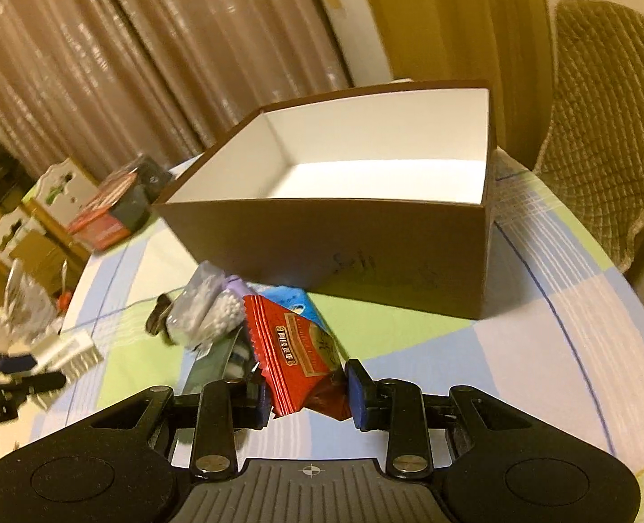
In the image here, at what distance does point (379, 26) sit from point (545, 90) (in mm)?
529

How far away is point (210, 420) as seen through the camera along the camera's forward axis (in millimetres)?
70

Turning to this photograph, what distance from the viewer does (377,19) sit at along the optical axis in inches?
23.95

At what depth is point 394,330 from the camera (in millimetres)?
278

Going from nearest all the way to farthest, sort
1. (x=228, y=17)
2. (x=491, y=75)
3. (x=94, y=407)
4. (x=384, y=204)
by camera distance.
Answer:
(x=384, y=204)
(x=94, y=407)
(x=491, y=75)
(x=228, y=17)

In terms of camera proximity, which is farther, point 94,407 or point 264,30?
point 264,30

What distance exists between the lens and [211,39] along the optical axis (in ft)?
4.136

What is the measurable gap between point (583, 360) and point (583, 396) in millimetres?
30

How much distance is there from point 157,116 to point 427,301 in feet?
5.529

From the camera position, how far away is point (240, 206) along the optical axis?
27.2 cm

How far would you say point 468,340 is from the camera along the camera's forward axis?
24.7 cm

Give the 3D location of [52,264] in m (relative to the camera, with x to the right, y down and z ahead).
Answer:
(-1.094, -0.010, 1.046)

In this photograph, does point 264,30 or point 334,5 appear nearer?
point 334,5

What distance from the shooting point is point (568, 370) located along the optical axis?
19.5 centimetres

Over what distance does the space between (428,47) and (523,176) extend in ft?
1.667

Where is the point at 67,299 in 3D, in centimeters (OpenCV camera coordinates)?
(-98.2, 12.9, 102.0)

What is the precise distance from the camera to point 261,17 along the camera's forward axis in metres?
1.196

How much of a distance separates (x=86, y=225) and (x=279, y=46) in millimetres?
1225

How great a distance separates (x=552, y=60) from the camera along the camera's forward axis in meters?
0.654

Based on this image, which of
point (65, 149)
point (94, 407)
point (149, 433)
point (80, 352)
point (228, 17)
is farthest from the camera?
point (65, 149)

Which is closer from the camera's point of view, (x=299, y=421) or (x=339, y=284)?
(x=299, y=421)

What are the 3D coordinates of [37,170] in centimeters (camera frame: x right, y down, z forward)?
(-175.7, -61.6, 148.1)

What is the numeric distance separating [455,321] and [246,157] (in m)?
0.363
